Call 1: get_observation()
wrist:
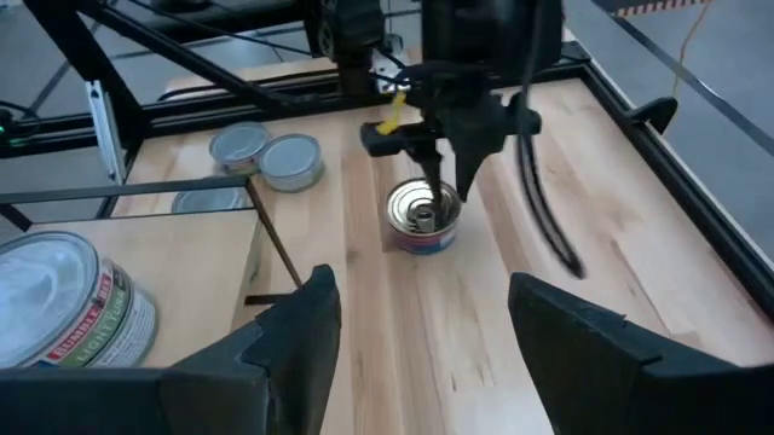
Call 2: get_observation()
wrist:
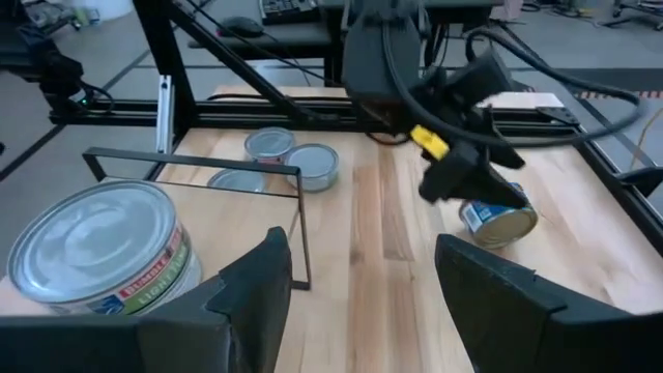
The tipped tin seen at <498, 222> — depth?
The tipped tin seen at <498, 222> lies at roughly 401 mm from the camera.
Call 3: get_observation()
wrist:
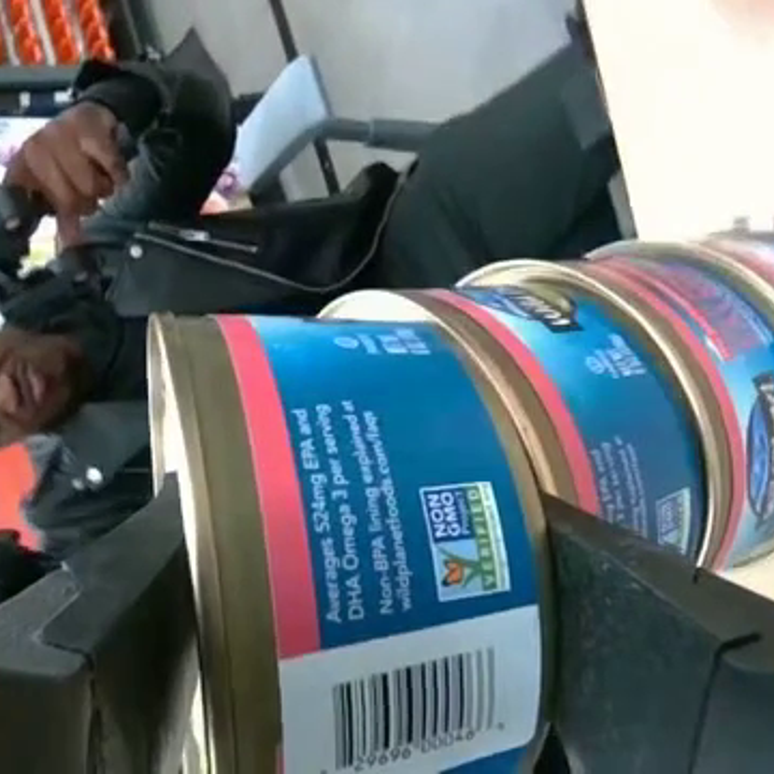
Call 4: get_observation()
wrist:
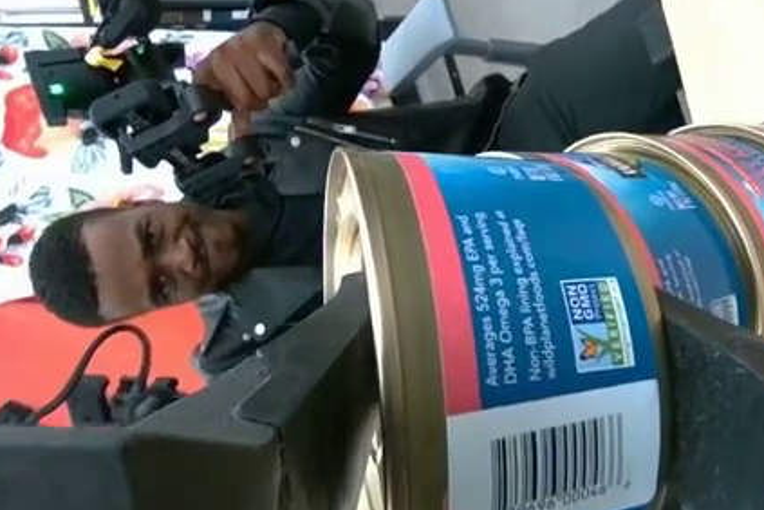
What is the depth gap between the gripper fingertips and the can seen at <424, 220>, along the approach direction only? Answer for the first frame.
The gripper's remaining advance to be level with the can seen at <424, 220> is 312 mm.
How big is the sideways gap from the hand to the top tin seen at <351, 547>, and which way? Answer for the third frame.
Measured left/right from the fingertips, the top tin seen at <351, 547> sits 4 mm left.
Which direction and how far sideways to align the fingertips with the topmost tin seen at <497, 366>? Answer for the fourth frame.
Laterally, the topmost tin seen at <497, 366> lies away from the gripper tips by 4 mm left.
